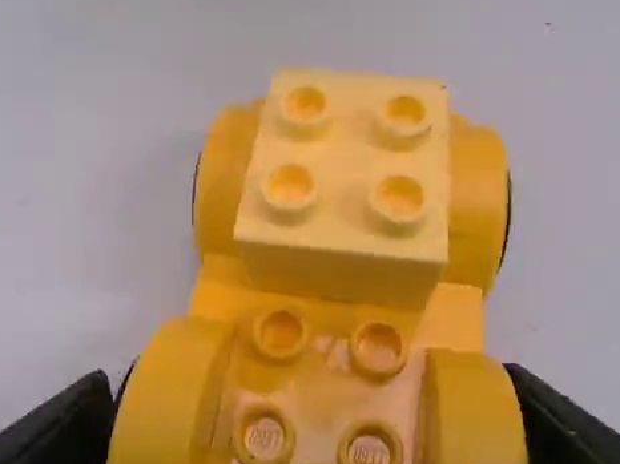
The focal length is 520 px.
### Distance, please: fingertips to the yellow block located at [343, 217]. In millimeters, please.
37 mm away.

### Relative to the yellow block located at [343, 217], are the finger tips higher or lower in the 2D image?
In the 2D image, the finger tips appear lower than the yellow block located at [343, 217].

